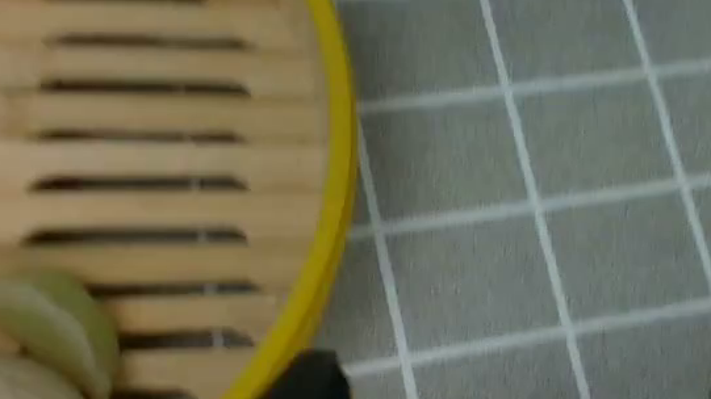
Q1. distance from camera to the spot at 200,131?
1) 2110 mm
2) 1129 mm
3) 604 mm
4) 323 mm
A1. 4) 323 mm

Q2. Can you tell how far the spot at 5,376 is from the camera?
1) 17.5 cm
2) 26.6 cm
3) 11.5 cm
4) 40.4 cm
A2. 2) 26.6 cm

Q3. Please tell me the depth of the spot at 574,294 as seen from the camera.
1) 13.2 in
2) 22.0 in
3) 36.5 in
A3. 1) 13.2 in

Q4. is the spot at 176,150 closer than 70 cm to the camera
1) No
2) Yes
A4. 2) Yes

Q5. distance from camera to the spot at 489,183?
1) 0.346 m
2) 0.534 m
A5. 1) 0.346 m

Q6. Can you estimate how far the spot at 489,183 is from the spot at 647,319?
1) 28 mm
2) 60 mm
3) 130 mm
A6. 2) 60 mm

